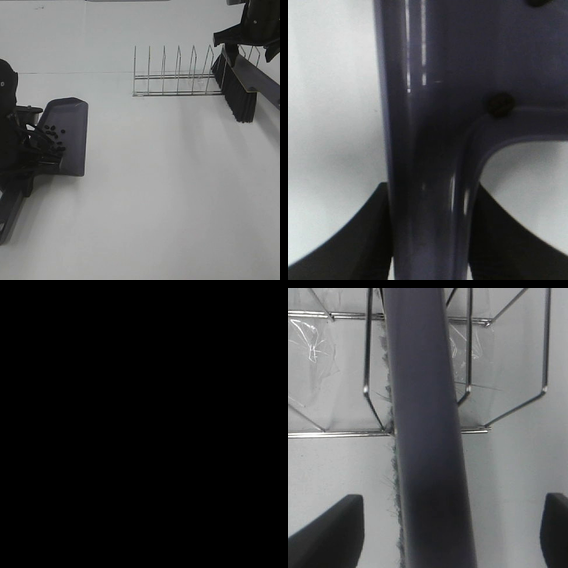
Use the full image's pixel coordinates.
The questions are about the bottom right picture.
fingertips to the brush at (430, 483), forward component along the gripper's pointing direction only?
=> about 2.0 cm
